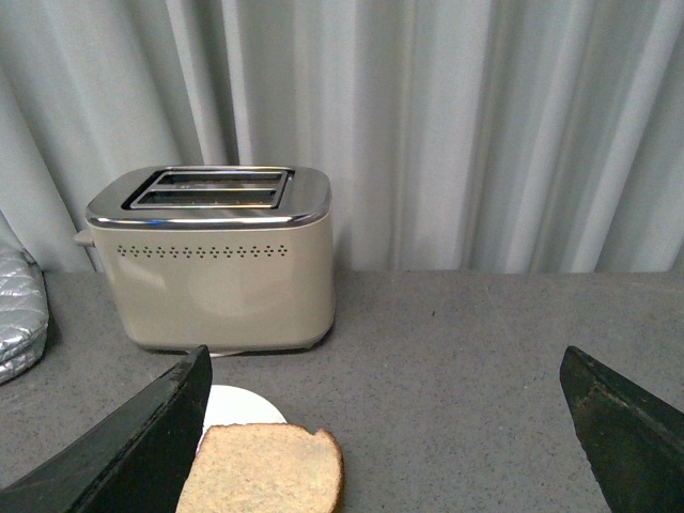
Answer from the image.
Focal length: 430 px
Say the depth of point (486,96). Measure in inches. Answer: 22 inches
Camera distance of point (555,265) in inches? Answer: 28 inches
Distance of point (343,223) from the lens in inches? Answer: 26 inches
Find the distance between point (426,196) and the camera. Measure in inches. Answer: 25 inches
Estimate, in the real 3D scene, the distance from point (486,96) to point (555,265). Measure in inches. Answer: 12 inches
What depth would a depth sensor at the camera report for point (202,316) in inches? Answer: 18 inches
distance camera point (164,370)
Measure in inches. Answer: 19 inches
